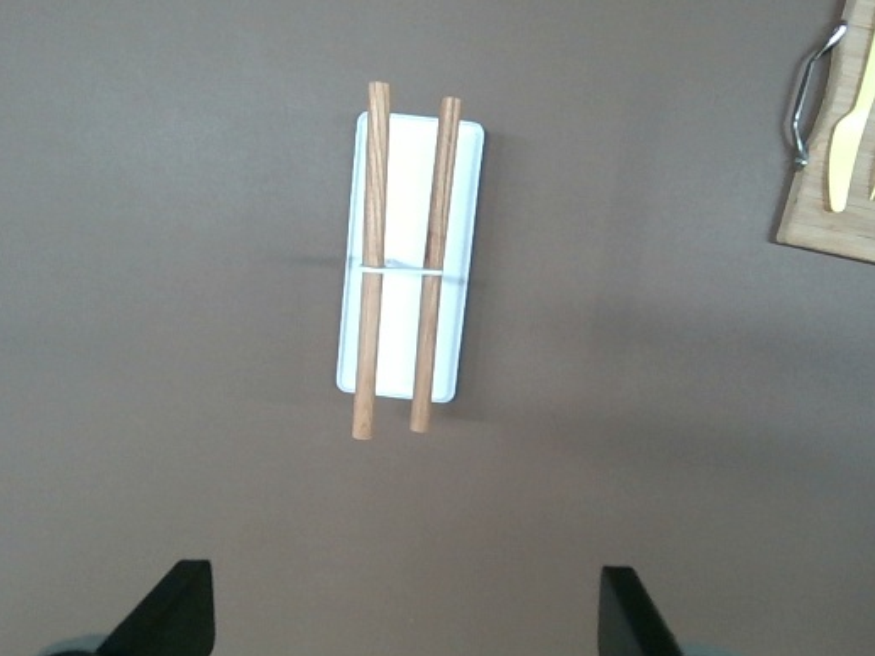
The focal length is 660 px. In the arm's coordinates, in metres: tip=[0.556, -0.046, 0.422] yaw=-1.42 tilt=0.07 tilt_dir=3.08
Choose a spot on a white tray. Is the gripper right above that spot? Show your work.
White tray: at (412, 154)
Where the gripper would land: (443, 356)
Error right in the picture ≈ -0.022 m
Error up in the picture ≈ 0.167 m
Picture right, in the arm's axes = (cos(yaw), sin(yaw)) = (cos(-1.42), sin(-1.42)) = (0.150, -0.989)
Picture up, in the arm's axes = (-sin(yaw), cos(yaw)) = (0.989, 0.150)
Move = error right × picture right + error up × picture up = -0.022 × (0.150, -0.989) + 0.167 × (0.989, 0.150) = (0.162, 0.047) m
New position = tip + move = (0.556, -0.046) + (0.162, 0.047) = (0.718, 0.001) m
Length of the move = √(0.162² + 0.047²) = 0.169 m
Lined up (within 0.02 m)? 0.169 ≥ 0.02, so no
